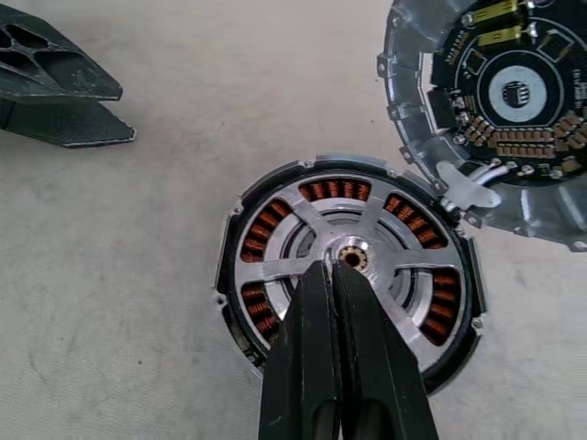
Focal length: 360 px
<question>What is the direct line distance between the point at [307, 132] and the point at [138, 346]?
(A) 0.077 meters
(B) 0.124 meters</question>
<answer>B</answer>
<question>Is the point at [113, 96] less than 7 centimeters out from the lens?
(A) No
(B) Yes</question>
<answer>A</answer>
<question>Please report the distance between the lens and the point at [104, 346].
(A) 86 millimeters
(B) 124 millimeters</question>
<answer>B</answer>
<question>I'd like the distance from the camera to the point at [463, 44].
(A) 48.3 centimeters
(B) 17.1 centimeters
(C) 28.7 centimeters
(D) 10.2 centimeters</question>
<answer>D</answer>
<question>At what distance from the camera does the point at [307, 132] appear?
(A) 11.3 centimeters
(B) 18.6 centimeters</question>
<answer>B</answer>
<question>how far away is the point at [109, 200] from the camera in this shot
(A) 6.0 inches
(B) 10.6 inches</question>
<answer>A</answer>
